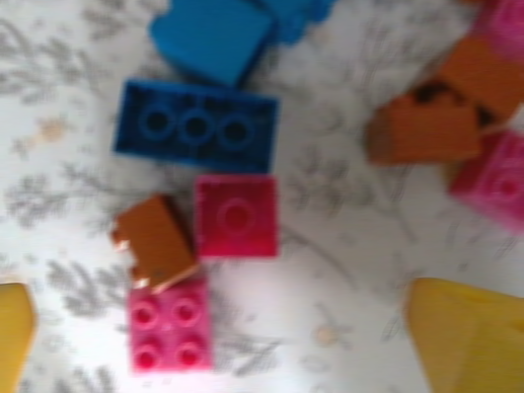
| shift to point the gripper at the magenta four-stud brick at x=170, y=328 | 1.8 cm left and 5.4 cm down |
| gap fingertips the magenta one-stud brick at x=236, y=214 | 6.2 cm |
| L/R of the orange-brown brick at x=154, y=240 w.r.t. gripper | Left |
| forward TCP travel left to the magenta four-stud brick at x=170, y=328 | 3.9 cm |
